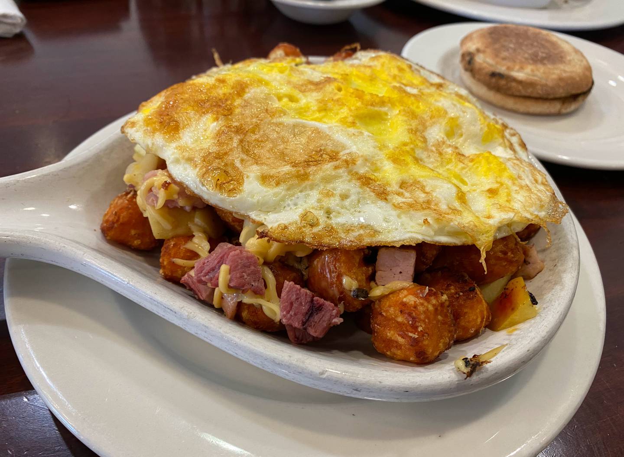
For a 4 cm opening, is the diced ham cube @ (395, 265) narrow enough?
[1] Yes
[2] No
1
How far off is the pink ham piece @ (237, 275) from whoever took this picture?
[1] 18.8 cm
[2] 9.5 cm
1
Teleop here, how wide is the pink ham piece @ (237, 275) so I can set the jaws?
[1] 1.3 cm
[2] 2.6 cm
2
